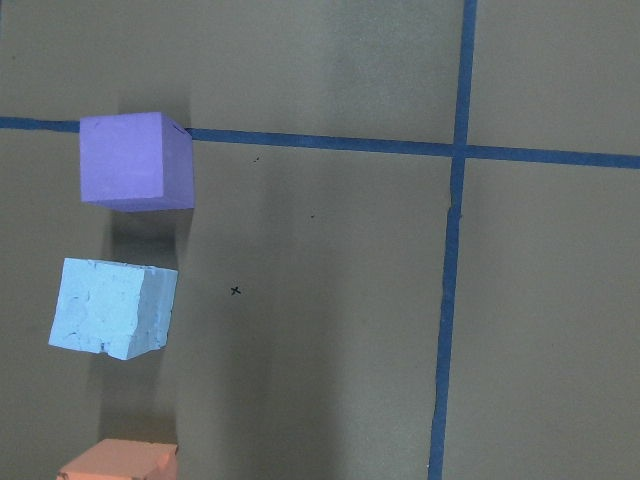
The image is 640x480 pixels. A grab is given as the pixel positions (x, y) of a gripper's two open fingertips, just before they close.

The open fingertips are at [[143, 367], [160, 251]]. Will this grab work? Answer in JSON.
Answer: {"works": true}

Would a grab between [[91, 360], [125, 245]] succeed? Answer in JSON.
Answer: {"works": true}

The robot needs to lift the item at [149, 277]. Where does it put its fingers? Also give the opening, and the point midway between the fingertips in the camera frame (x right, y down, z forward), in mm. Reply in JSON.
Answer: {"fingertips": [[98, 248], [144, 359]], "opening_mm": 90, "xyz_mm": [-148, 48, 344]}

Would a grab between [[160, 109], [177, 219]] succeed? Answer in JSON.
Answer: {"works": true}

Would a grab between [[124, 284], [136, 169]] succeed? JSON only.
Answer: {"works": false, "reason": "finger_hits_object"}

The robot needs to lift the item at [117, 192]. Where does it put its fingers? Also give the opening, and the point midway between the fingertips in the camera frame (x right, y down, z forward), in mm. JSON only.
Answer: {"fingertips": [[135, 224], [148, 110]], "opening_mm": 86, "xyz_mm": [-135, -54, 348]}

